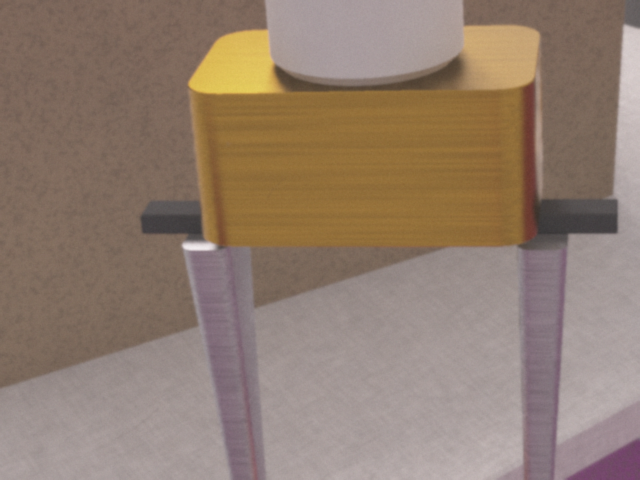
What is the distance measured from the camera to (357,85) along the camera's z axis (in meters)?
0.450

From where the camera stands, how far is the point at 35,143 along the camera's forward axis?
824mm

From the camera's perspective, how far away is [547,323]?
48.1 cm

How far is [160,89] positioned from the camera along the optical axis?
83.7 cm

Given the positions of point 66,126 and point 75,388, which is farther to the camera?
point 75,388

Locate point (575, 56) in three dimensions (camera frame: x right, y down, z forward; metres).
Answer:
(0.137, -0.098, 0.935)

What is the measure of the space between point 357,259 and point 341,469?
151 mm

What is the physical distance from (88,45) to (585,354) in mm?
297

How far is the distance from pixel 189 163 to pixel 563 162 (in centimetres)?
22.7

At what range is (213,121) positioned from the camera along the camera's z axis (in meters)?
0.456

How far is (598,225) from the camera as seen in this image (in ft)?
1.558

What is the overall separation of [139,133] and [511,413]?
22.8cm

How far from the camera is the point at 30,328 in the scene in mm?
881

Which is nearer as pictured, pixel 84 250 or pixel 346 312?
pixel 84 250

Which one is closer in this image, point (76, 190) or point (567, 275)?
point (76, 190)

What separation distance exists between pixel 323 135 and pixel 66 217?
1.379ft

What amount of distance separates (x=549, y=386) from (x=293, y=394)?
0.397 meters

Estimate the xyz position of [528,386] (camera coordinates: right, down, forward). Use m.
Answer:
(0.059, 0.041, 0.492)

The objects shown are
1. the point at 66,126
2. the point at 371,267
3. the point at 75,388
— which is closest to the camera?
the point at 66,126

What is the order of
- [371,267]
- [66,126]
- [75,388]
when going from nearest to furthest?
[66,126] < [75,388] < [371,267]

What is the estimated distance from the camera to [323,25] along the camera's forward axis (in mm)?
443

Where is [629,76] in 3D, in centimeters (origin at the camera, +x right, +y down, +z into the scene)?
(19.6, -10.4, 110.7)

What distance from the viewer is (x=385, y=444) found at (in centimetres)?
84.6
